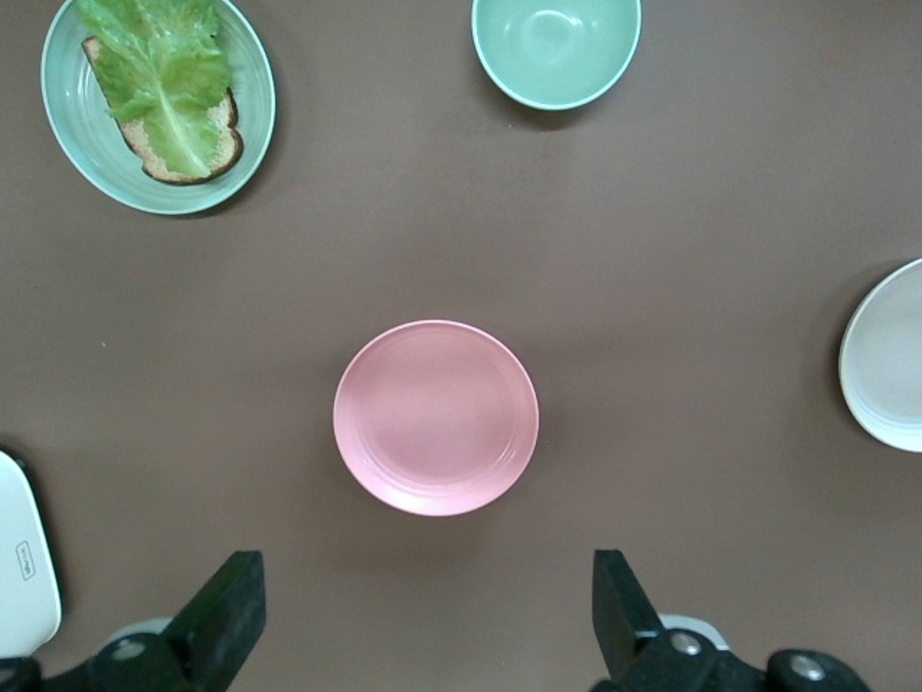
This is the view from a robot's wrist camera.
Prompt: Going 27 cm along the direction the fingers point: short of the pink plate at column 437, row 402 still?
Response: yes

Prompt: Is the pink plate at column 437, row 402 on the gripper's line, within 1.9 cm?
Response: no

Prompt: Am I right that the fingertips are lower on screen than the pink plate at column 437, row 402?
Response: yes

